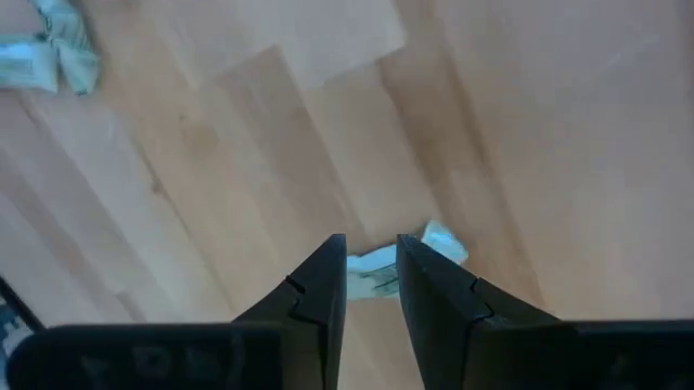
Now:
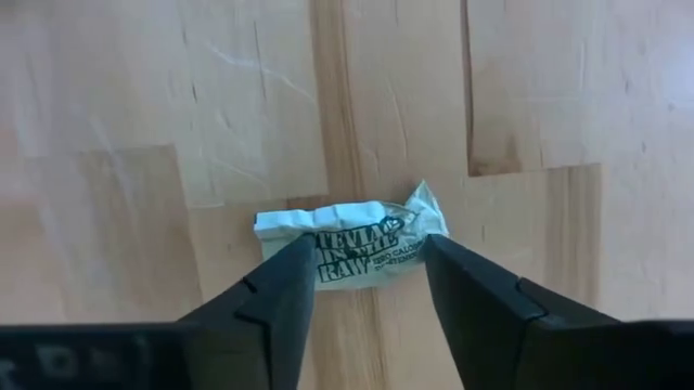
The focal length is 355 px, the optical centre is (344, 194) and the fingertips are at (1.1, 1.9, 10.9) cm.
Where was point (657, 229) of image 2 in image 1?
out of view
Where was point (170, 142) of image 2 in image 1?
[274, 43]
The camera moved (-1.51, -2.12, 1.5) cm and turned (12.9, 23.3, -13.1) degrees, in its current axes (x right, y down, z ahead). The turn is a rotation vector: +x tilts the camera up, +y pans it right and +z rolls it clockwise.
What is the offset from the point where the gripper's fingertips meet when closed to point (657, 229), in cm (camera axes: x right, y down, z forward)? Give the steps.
Match in image 1: out of view, so can't triangulate
Estimated depth ≈ 11.3 cm
Right of the camera = (x − centre x) × depth ÷ focal length = (657 − 344) × 11.3 ÷ 355 = 10.0 cm
Down from the camera = (y − centre y) × depth ÷ focal length = (229 − 194) × 11.3 ÷ 355 = 1.1 cm
Offset = (right, down, depth) − fingertips = (10.0, 1.1, 11.3) − (1.1, 1.9, 10.9) = (8.9, -0.8, 0.4) cm
Is that point where the fingertips would close? no
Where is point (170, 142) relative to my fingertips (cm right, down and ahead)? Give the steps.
Match in image 1: (274, 43)
Lens distortion: small
With the camera's turn undone = (274, 43) rotated by (-12.9, -23.3, 13.1) degrees = (148, 85)
Parallax in y = 85 − 142 = -57 px
Pixels from centre = 85 − 194 = -109 px
Depth = (focal length × move down − pixels from centre × move ahead) ÷ parallax = (355 × (-2.12) − (-109) × 1.5) ÷ (-57) = (-752.6 − (-163.5)) ÷ (-57) = -589.1 ÷ (-57) = 10.3 cm
Right of the camera = (x − centre x) × depth ÷ focal length = (170 − 344) × 10.3 ÷ 355 = -5.0 cm
Down from the camera = (y − centre y) × depth ÷ focal length = (142 − 194) × 10.3 ÷ 355 = -1.5 cm
Offset = (right, down, depth) − fingertips = (-5.0, -1.5, 10.3) − (1.1, 1.9, 10.9) = (-6.1, -3.4, -0.6) cm
Is that point where the fingertips would close? no
